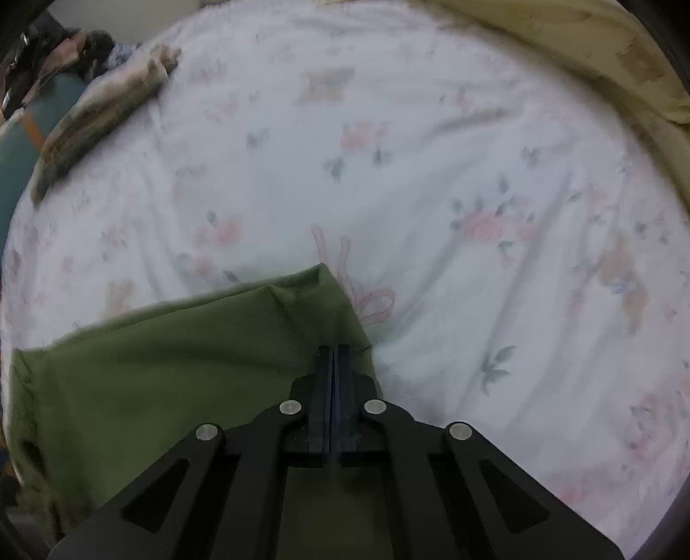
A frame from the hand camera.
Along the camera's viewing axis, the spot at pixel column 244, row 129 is 17.5 centimetres out.
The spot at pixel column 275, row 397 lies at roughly 11.0 centimetres from the camera.
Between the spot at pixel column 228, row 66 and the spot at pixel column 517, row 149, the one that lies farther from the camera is the spot at pixel column 228, row 66.
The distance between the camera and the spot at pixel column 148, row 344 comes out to 11.7 centimetres.
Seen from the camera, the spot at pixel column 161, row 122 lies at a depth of 21.4 centimetres.
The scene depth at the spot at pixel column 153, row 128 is 21.4 centimetres.
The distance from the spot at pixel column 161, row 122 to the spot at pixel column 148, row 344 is 25.4 centimetres.
